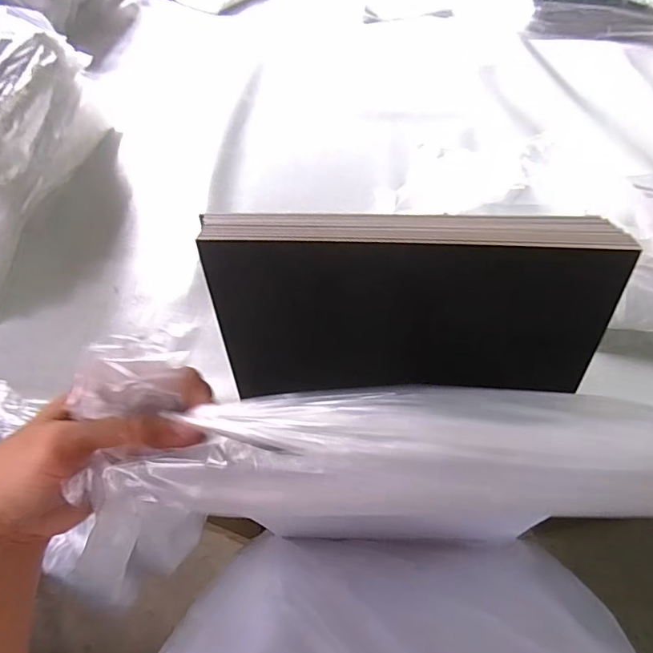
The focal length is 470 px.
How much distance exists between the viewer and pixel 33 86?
56.4cm

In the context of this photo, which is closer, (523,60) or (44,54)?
(44,54)

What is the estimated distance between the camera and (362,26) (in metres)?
0.95

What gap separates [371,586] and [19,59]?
645 millimetres

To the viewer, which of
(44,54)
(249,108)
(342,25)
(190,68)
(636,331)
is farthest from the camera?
(342,25)

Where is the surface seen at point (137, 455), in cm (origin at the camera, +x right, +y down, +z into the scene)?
(-7.7, 5.5, 20.1)

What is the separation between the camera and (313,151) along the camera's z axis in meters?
0.69

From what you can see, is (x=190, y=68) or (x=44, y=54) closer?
(x=44, y=54)

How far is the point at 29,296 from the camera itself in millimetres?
520

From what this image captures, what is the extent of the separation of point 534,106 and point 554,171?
271mm

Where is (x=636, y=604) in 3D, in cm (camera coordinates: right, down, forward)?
(73.5, 65.7, 98.0)

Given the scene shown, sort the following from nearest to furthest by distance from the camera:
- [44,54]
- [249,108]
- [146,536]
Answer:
[146,536] → [44,54] → [249,108]

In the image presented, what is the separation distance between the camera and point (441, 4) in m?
1.00

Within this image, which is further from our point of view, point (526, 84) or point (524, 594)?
point (526, 84)

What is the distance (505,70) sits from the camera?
0.84 metres

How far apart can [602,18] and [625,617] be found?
4.211 feet

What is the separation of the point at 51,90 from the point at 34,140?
80 millimetres

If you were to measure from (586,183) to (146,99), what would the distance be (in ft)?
2.16

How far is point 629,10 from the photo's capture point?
0.88m

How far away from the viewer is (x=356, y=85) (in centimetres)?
80.8

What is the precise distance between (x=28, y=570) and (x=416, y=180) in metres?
0.59

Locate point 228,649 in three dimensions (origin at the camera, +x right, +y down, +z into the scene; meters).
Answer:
(-0.055, 0.188, 0.262)

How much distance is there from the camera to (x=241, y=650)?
26.2 centimetres
